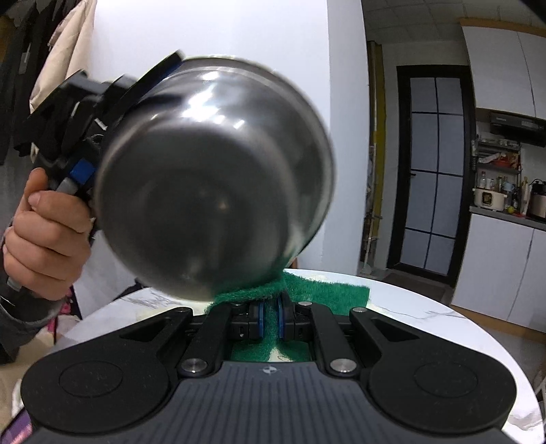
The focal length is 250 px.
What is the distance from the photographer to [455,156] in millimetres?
1602

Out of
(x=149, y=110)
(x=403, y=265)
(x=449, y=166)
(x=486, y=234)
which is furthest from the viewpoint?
(x=403, y=265)

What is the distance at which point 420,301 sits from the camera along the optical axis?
34.7 centimetres

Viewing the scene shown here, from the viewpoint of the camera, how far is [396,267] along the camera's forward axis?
2.13 m

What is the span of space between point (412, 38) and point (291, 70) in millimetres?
1976

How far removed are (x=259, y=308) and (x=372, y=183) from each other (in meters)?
2.11

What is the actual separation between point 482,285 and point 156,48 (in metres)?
2.07

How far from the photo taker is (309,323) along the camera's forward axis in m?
0.09

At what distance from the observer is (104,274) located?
702 millimetres

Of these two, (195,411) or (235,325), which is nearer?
(195,411)

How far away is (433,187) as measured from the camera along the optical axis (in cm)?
180.7

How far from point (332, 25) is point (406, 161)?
171.1cm

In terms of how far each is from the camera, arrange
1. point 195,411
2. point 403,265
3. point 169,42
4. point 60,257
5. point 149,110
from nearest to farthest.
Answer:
point 195,411
point 149,110
point 60,257
point 169,42
point 403,265

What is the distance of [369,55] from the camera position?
5.792 feet

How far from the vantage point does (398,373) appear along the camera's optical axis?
0.152ft

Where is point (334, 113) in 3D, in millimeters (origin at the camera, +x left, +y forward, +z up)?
(-166, 595, 307)

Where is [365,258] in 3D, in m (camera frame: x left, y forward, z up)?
(-0.807, 2.055, -0.221)

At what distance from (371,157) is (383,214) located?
0.53 metres

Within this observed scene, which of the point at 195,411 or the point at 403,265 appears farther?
the point at 403,265

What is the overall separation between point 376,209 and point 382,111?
89.4 centimetres

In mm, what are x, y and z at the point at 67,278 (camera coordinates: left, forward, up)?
(148, 139, -34)

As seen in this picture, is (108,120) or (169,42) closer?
(108,120)

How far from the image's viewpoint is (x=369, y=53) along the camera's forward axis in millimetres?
1763
